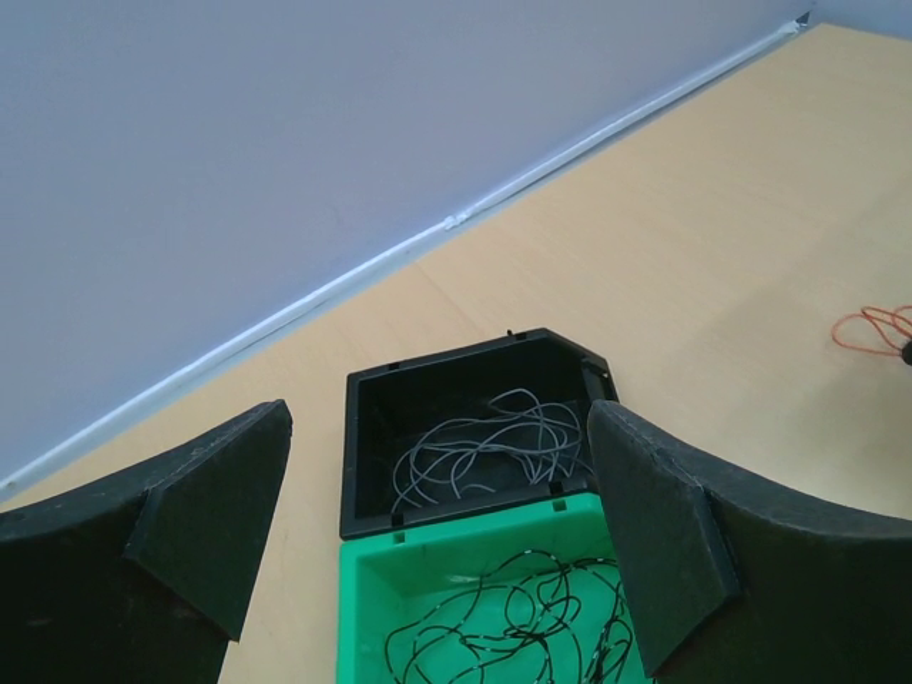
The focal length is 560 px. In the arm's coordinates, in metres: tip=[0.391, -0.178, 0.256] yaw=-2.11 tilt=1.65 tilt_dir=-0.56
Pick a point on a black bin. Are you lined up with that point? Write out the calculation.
Black bin: at (401, 399)
Spot straight below the gripper: (549, 652)
Offset right in the image: about -0.082 m
Offset up in the image: about 0.156 m
Image right, in the arm's axes = (cos(yaw), sin(yaw)) = (cos(-2.11), sin(-2.11)) = (-0.513, -0.858)
Image up, in the arm's axes = (-sin(yaw), cos(yaw)) = (0.858, -0.513)
Move = offset right * image right + offset up * image up = -0.082 * (-0.513, -0.858) + 0.156 * (0.858, -0.513) = (0.176, -0.010) m
Goal = tip + move = (0.391, -0.178) + (0.176, -0.010) = (0.567, -0.188) m
Distance to move = sqrt(0.176^2 + (-0.010)^2) = 0.176 m
Lined up (within 0.02 m)? 0.176 >= 0.02, so no
